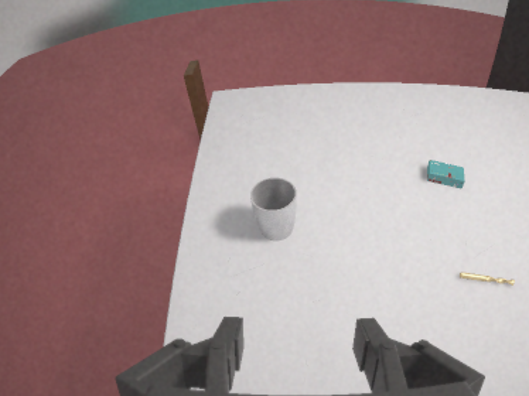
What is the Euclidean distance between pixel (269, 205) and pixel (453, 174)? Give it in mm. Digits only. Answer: 244
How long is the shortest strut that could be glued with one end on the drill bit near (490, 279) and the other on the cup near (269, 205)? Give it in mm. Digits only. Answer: 190
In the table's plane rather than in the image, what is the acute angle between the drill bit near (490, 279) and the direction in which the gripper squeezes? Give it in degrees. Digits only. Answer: 14
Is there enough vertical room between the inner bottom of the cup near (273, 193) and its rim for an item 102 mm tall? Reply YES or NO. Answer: NO.
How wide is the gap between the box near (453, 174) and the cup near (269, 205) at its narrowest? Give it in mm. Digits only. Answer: 187
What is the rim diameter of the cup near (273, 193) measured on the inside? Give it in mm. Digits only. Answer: 43
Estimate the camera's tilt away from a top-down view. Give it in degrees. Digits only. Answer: 43
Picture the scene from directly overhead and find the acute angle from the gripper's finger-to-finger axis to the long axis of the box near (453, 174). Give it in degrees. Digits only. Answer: 17
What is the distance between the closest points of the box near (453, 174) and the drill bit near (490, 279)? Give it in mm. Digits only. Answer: 132
